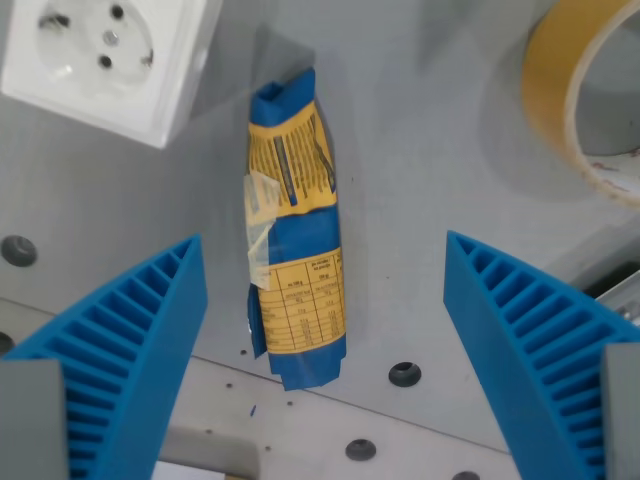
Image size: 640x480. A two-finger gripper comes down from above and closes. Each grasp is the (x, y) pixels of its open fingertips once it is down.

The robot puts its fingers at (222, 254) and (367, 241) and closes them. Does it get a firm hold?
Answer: Yes

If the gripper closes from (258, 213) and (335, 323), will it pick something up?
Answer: No

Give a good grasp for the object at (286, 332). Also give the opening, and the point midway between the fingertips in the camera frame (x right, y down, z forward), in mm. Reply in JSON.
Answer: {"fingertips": [[227, 236], [362, 230]], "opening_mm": 65, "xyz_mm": [-14, -6, 288]}

